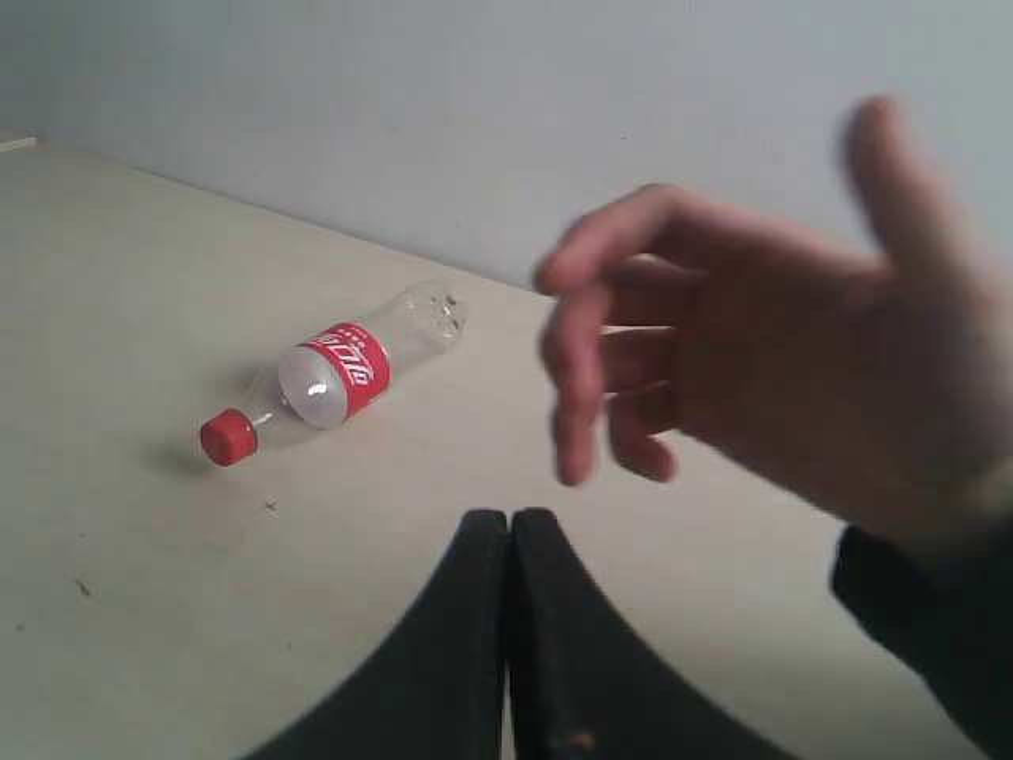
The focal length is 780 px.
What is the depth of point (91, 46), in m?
0.869
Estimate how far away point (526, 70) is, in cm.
66.7
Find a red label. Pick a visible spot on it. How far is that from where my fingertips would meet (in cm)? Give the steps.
Where the fingertips would meet: pixel (514, 567), depth ≈ 12.0 cm
Red label: pixel (356, 355), depth ≈ 53.5 cm
Forward = object depth - fingertip depth = 53.5 - 12.0 = 41.5 cm
Right of the fingertips ≈ -10.3 cm
Down from the fingertips ≈ -2.9 cm
Total distance = sqrt(forward^2 + right^2 + down^2) = sqrt(41.5^2 + (-10.3)^2 + (-2.9)^2) = 42.9 cm
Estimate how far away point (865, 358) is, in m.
0.194
